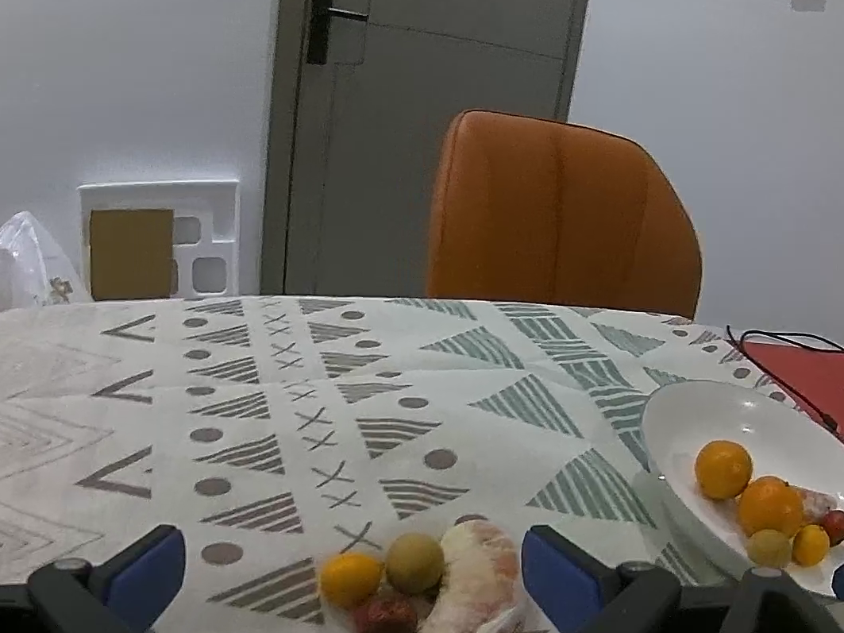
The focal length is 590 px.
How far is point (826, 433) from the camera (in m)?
0.333
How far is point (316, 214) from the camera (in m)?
1.647
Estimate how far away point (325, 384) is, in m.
0.384
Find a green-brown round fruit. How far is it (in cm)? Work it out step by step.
Location: (416, 562)
Endpoints: (414, 532), (414, 596)
Apparent size = 596 - 532 = 64 px
Real size ~ 2.8 cm
Distance from the camera = focal length * real size / apparent size = 590 * 2.8 / 64 = 25.8 cm
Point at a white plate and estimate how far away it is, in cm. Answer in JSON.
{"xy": [704, 411], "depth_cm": 36.2}
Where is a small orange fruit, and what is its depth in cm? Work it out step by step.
Location: (352, 577)
Endpoints: (318, 581), (381, 581)
Apparent size = 381 - 318 = 63 px
Real size ~ 2.6 cm
Distance from the camera = focal length * real size / apparent size = 590 * 2.6 / 63 = 24.3 cm
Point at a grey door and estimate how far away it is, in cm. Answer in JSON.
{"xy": [434, 62], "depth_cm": 145.8}
